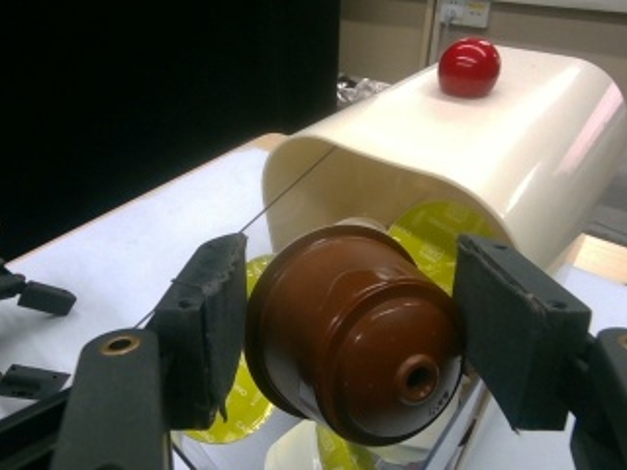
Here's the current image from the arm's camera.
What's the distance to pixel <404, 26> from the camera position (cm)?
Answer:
164.9 cm
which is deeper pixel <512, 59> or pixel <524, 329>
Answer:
pixel <512, 59>
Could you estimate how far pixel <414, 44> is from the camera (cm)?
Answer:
166.7 cm
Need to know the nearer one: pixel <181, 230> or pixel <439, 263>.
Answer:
pixel <439, 263>
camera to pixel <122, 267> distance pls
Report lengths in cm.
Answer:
42.7 cm
